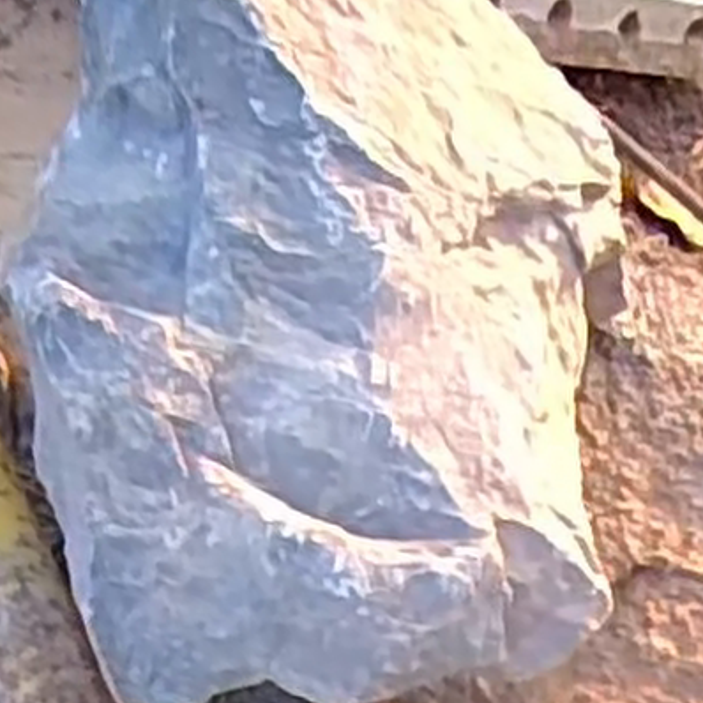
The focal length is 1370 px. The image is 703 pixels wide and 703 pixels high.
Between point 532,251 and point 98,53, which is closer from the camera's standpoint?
point 98,53

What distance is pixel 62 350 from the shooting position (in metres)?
0.424

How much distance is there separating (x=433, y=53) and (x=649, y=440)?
0.686 ft

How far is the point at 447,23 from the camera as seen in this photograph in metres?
0.563

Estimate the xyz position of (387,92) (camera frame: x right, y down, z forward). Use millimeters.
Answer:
(13, -93, 509)

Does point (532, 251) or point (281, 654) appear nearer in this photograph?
point (281, 654)

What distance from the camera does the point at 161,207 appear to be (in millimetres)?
463

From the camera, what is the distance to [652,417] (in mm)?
646

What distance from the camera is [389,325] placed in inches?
18.31

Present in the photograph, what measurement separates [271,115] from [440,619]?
181 mm

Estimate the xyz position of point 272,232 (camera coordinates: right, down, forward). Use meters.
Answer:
(-0.026, -0.039, 0.462)

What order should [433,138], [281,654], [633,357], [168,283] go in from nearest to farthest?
[281,654] → [168,283] → [433,138] → [633,357]

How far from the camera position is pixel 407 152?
19.74 inches

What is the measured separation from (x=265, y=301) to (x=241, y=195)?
3.7 cm

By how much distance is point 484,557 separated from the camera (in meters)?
0.440

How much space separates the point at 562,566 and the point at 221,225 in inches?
6.32

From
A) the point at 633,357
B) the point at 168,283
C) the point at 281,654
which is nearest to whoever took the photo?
the point at 281,654

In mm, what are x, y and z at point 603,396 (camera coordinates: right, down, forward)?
(119, 22, 655)

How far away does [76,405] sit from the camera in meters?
0.418

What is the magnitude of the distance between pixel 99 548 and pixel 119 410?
43 mm

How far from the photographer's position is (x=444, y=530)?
440 mm

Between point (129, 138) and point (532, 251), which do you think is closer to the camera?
point (129, 138)

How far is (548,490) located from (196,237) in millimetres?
147
